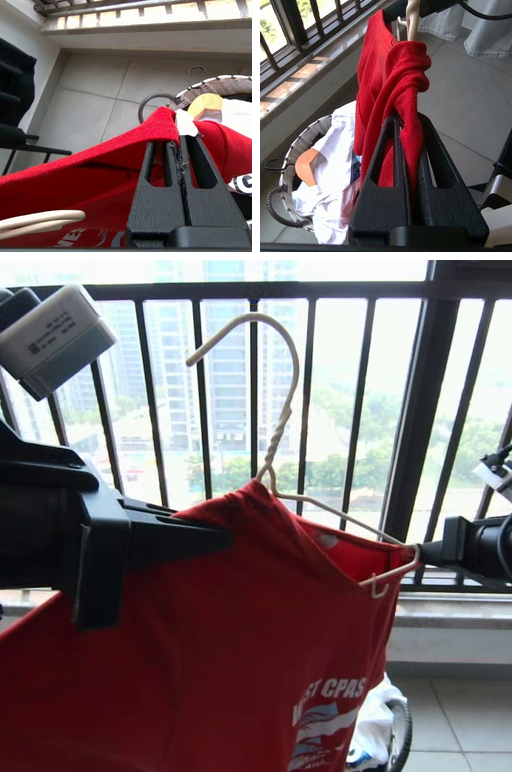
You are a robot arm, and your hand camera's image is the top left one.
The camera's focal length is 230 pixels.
**Which one is closer up, the spot at x=88, y=116 or the spot at x=169, y=27?**
The spot at x=169, y=27

**The spot at x=14, y=164 and the spot at x=145, y=79: which of them is farther from the lens?**
The spot at x=14, y=164

**Of the spot at x=55, y=70 and the spot at x=110, y=75, is the latter farther from the camera? (yes/no)**
No

**Say how far the spot at x=110, y=75 is from the spot at x=14, y=164.**
0.93 metres

**How far is the spot at x=93, y=135 from where the picture was taken?**
1.32 metres

